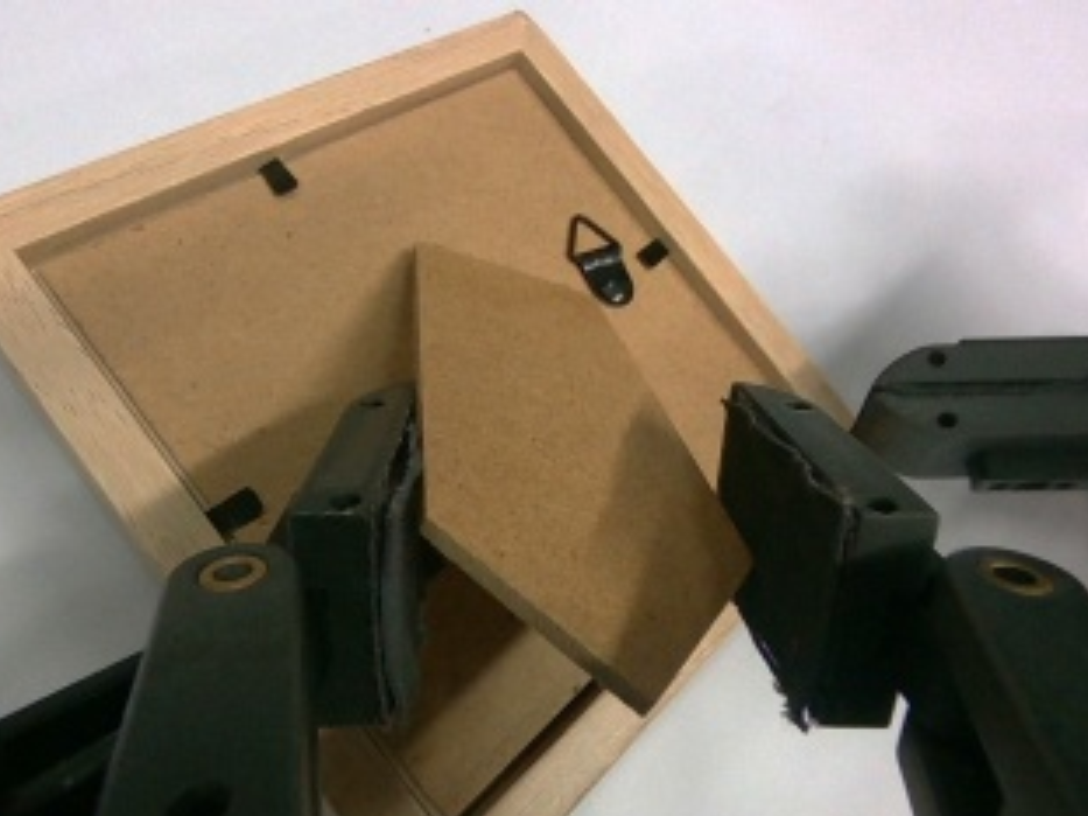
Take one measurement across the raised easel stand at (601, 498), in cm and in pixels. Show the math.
Real size: about 4.9 cm
Opposite edges: (417, 342), (727, 605)
Size in pixels = sqrt((727 - 417)^2 + (605 - 342)^2) = 407 px
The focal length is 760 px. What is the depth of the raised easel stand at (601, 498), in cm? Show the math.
Distance from the camera = focal length * real size / size in pixels = 760 * 4.9 / 407 = 9.1 cm
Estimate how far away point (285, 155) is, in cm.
13.1
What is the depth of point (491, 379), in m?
0.095
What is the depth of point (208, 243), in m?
0.121
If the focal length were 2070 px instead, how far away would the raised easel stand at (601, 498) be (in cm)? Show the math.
Distance from the camera = focal length * real size / size in pixels = 2070 * 4.9 / 407 = 24.9 cm
